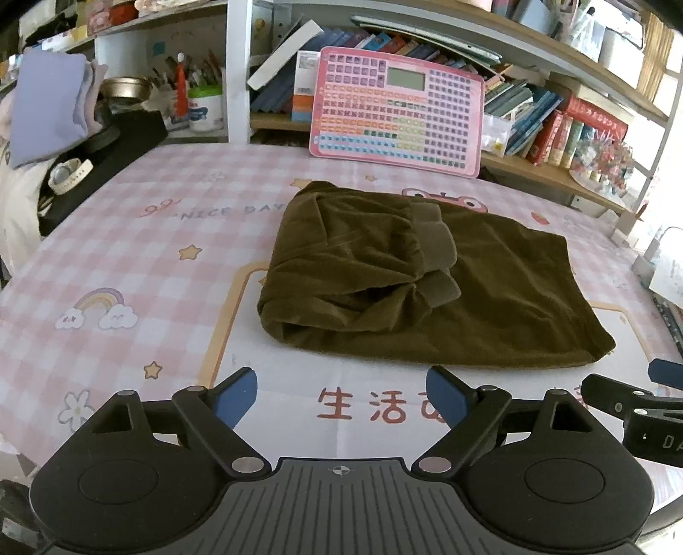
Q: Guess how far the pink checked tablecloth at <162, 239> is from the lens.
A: 31.8 cm
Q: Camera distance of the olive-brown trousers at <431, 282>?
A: 25.6 cm
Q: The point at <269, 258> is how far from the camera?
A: 31.1 cm
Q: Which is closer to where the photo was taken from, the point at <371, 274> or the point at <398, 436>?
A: the point at <398, 436>
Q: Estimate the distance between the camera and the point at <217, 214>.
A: 35.9 cm
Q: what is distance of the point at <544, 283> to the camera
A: 31.4 cm
